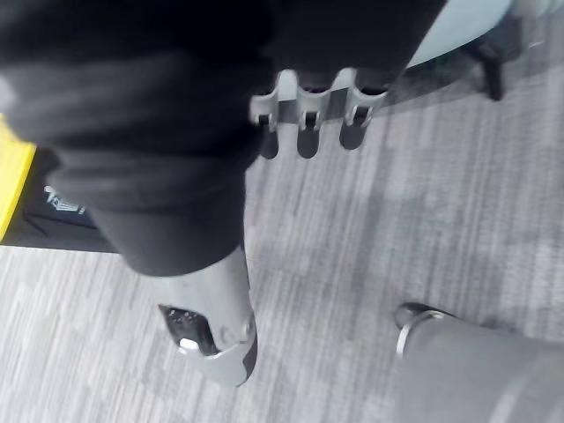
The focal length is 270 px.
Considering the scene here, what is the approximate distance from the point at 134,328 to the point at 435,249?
0.93m

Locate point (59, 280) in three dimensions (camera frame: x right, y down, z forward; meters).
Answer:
(-0.962, 0.269, 1.184)

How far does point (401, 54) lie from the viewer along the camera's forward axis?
7.6 cm

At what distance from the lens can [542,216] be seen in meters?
0.45

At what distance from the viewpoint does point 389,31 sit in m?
0.06

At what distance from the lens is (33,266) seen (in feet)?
4.11

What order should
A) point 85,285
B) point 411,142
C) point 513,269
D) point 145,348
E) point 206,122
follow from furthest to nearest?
1. point 85,285
2. point 145,348
3. point 411,142
4. point 513,269
5. point 206,122

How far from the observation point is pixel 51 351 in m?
1.15

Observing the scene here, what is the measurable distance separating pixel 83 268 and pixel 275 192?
103.7 centimetres

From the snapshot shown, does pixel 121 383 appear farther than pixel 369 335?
Yes

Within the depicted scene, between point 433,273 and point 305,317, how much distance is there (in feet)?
0.92

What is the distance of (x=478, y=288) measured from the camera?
0.47 meters

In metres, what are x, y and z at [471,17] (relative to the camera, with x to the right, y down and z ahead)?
(0.219, -0.228, 0.295)

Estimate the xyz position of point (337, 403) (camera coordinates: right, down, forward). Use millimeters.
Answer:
(123, 360, 525)

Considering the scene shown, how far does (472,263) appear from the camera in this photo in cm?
48.3

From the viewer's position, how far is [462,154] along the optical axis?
21.43 inches

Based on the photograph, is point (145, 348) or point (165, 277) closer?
point (165, 277)

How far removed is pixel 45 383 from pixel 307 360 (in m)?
1.22

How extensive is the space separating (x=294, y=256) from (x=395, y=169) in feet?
1.01

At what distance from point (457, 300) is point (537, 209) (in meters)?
0.21

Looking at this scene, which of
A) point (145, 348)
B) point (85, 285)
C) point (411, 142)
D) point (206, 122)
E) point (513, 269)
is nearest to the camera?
point (206, 122)

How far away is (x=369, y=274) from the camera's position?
1.852 ft

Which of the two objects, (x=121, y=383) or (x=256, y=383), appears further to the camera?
(x=121, y=383)
